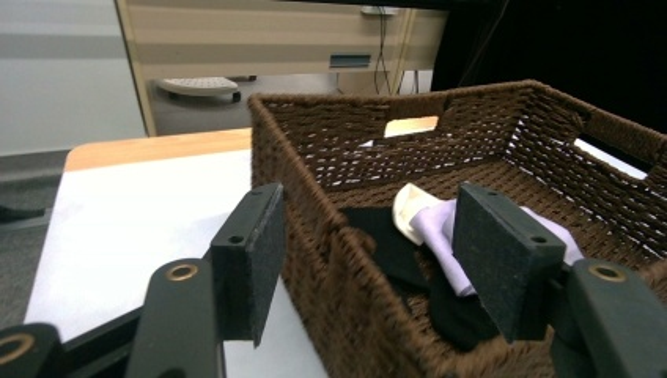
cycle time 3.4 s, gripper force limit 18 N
Depth estimate for the spot at [35, 84], please. Round it. Answer: around 116 cm
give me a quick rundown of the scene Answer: A gripper with two dark fingers is at a brown woven basket on a white table. The basket holds some black and light purple fabric-like items. Behind it there's a beige panel, a gray floor and a dark area at upper right.
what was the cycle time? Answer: 3.4 s
The basket at [331, 180] — depth? Round it. Answer: around 38 cm
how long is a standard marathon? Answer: about 42.2 km
the depth at the lavender cloth at [441, 229]? Round it. Answer: around 31 cm
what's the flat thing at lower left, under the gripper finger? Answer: a white tabletop with a wood-colored edge
The lavender cloth at [441, 229] and the spot at [406, 161]: distance? Round it. Answer: around 13 cm
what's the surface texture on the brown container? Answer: It has a woven, wicker-style texture with small gaps in the weave.
